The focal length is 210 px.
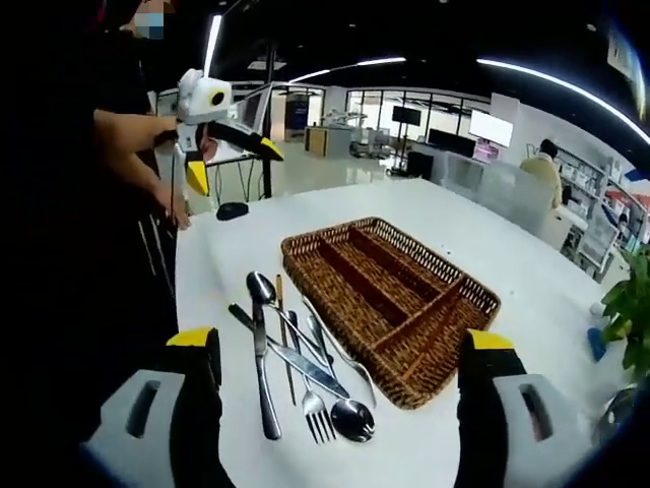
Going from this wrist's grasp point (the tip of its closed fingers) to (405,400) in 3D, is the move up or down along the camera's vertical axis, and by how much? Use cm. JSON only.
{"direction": "down", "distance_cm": 13.0}

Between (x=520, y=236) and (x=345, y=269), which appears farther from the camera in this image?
(x=520, y=236)

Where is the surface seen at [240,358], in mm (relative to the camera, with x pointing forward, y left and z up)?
(231, 128, -161)

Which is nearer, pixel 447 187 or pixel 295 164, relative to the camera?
pixel 447 187

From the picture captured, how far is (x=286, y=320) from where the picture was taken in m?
0.301

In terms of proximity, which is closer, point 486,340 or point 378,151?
point 486,340

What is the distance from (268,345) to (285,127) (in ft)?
22.724

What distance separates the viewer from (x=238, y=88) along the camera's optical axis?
190.25 inches

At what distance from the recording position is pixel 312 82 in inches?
219.80

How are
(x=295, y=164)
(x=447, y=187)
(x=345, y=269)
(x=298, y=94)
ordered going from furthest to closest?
(x=298, y=94), (x=295, y=164), (x=447, y=187), (x=345, y=269)

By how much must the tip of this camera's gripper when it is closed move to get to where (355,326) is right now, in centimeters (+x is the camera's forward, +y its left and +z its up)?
(17.2, -1.8, -7.8)

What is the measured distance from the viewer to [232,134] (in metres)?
0.280

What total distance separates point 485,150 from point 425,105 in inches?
137.27

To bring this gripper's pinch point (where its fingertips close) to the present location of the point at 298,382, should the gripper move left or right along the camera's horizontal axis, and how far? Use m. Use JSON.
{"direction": "left", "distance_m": 0.059}

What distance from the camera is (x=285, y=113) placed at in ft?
18.990

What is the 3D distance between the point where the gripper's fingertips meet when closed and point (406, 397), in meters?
0.149

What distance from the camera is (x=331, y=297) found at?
349 mm

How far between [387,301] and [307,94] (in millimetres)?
7156

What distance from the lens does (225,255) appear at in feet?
1.371

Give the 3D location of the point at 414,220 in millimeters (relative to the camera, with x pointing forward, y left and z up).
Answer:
(639, -245, 54)

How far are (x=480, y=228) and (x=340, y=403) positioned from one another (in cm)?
71.8

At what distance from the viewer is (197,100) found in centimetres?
20.1

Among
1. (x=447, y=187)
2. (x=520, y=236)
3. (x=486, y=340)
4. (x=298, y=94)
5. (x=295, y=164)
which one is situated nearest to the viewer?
(x=486, y=340)

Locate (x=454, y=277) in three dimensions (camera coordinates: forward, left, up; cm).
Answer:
(37.4, -23.3, -7.8)

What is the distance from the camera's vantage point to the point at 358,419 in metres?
0.164

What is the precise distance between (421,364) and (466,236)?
18.92 inches
